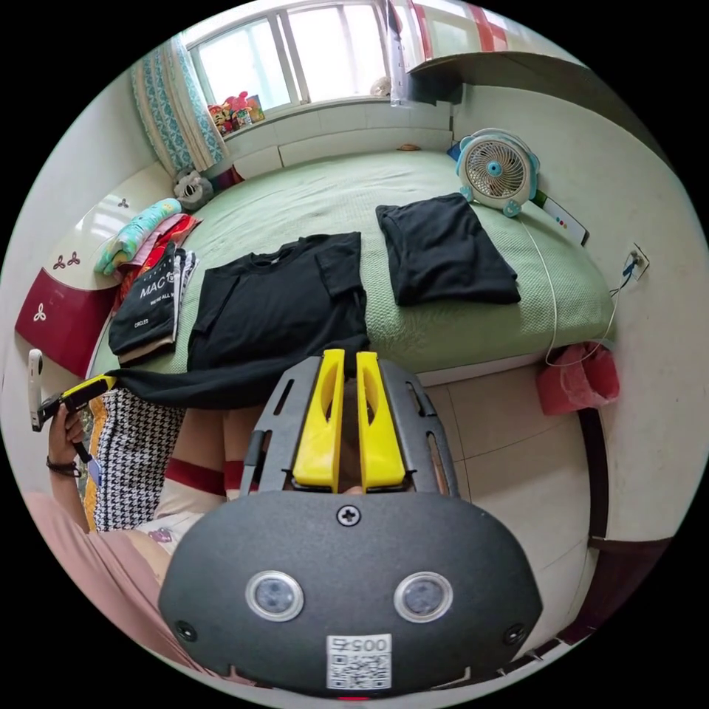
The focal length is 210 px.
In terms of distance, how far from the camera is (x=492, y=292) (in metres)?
0.316

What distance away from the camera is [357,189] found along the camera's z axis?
24.40 inches

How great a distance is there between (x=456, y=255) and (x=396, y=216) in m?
0.176

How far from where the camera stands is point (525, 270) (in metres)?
0.358

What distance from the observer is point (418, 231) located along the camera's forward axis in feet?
1.253

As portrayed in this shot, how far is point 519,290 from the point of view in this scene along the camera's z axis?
1.104 feet

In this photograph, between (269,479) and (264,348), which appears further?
(264,348)

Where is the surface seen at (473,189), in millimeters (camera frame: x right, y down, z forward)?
(376, -549, 470)

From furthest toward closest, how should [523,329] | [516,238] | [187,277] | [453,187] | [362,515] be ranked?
[453,187] > [187,277] > [516,238] > [523,329] > [362,515]

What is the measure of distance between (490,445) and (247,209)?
4.575ft

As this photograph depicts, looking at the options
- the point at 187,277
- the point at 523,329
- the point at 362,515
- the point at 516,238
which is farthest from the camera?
the point at 187,277

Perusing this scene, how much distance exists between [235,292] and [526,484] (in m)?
1.113

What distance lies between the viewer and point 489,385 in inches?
27.87

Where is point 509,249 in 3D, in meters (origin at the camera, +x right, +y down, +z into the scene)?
(0.382, -0.277, 0.394)

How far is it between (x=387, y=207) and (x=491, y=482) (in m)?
0.928

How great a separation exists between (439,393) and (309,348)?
1.821 ft

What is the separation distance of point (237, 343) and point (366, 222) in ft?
1.444

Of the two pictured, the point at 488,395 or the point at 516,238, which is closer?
the point at 516,238

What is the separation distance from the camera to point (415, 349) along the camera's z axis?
35.7 cm

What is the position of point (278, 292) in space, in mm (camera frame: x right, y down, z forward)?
(-171, -146, 415)

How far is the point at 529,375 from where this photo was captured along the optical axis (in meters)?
0.693

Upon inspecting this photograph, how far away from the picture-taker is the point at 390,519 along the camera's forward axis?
44 mm
